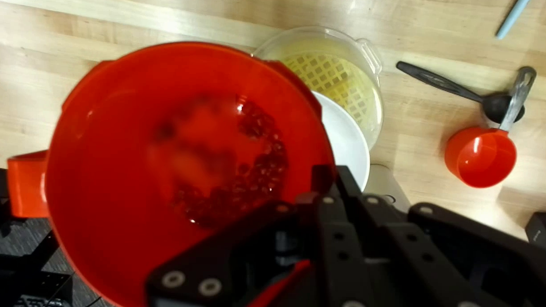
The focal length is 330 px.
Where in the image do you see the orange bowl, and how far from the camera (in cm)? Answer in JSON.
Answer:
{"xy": [109, 180], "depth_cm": 18.8}

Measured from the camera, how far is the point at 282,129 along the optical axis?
19.8 cm

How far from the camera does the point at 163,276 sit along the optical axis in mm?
86

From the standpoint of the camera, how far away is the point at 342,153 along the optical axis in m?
0.316

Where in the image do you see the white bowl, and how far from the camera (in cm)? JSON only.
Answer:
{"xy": [345, 136], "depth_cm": 29.7}

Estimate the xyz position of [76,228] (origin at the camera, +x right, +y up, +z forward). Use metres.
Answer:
(-0.101, -0.038, 0.168)

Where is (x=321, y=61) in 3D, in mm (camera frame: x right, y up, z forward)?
(56, 107, 377)

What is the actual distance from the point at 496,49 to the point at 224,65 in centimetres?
35.5

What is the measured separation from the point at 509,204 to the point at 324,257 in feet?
1.717

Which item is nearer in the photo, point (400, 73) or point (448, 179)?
point (400, 73)

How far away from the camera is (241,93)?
19.1 centimetres

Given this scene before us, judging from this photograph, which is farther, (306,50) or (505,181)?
(505,181)

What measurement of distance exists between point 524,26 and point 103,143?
431 millimetres

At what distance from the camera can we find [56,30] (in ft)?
1.289

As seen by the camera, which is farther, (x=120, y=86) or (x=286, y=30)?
(x=286, y=30)

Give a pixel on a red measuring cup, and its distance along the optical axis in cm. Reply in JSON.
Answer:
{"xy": [479, 158], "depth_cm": 43.2}

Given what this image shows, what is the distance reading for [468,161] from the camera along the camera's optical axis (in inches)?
17.17

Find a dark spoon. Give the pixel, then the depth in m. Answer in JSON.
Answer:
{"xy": [462, 90], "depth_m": 0.393}

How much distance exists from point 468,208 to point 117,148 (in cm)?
49.5

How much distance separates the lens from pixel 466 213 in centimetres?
49.4

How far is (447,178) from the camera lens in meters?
0.467

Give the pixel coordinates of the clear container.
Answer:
(368, 96)
